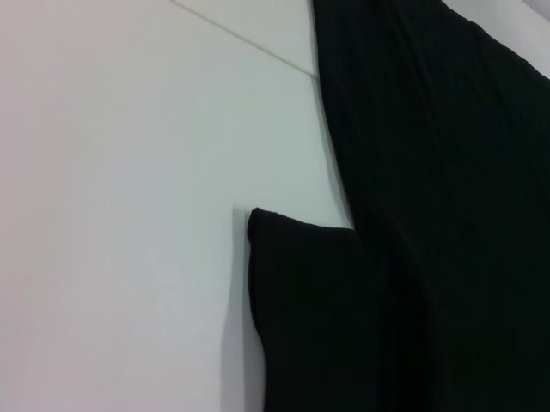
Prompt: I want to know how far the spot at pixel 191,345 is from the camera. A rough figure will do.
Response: 21 centimeters

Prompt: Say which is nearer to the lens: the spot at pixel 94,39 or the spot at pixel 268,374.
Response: the spot at pixel 268,374

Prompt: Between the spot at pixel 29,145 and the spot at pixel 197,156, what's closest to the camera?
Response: the spot at pixel 29,145

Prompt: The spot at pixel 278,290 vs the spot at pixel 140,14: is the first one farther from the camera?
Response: no

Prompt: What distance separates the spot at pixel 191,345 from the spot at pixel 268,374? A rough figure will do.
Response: 4 centimeters

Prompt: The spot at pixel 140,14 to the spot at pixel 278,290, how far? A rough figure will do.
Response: 18 centimeters

